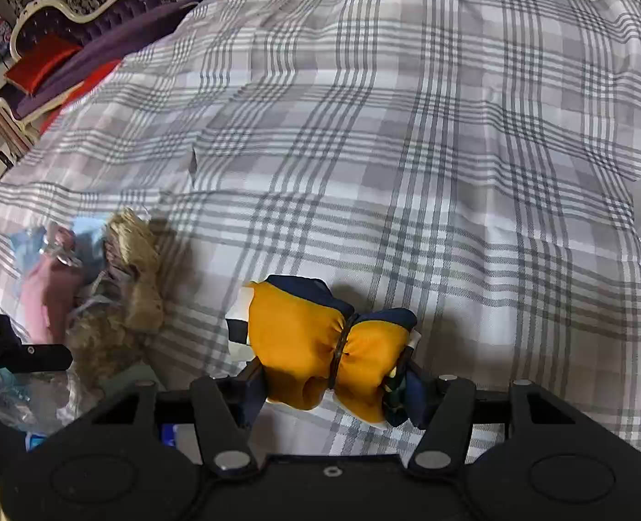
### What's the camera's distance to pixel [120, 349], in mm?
203 mm.

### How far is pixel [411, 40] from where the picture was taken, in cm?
31.0 cm.

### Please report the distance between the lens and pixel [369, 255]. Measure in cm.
21.3 cm.

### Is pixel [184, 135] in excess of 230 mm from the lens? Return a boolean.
True

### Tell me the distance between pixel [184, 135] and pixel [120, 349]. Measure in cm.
24.7 cm.

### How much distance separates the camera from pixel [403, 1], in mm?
296 mm.

